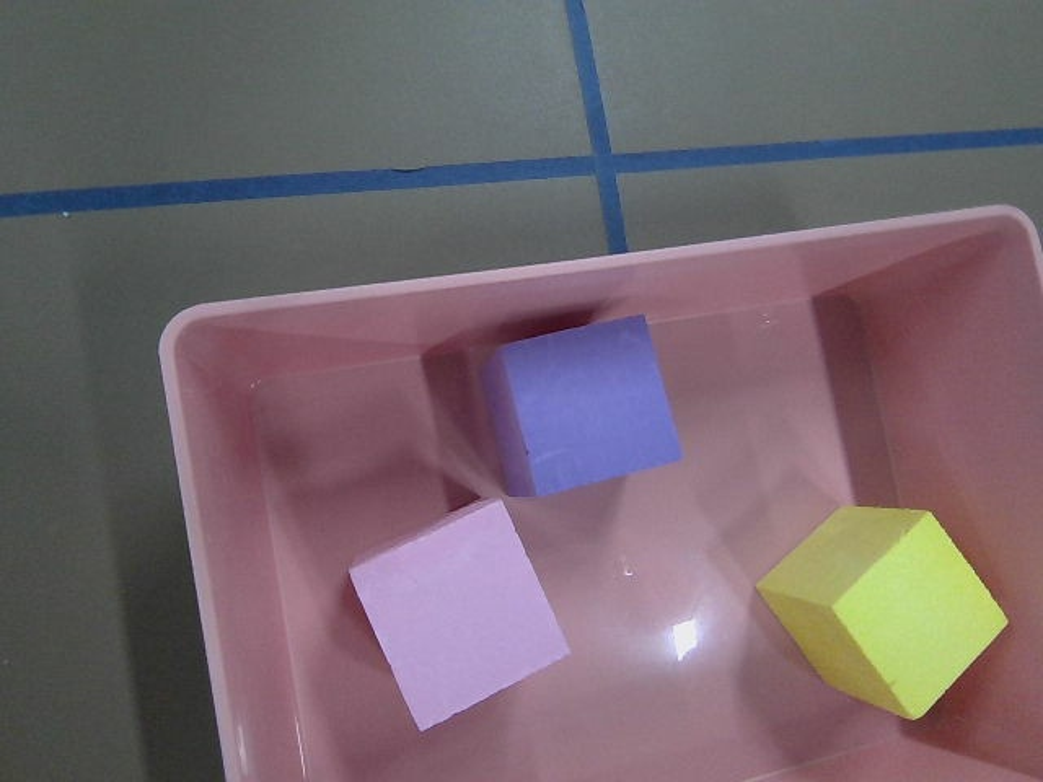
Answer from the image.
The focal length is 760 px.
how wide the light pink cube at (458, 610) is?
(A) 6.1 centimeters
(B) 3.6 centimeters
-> A
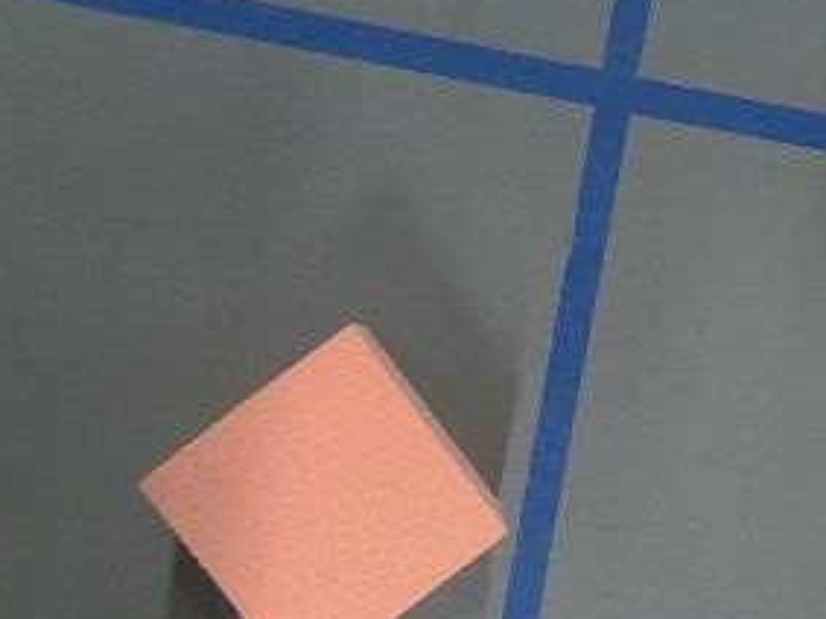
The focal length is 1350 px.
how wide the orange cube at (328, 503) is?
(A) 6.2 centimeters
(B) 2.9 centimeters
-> A
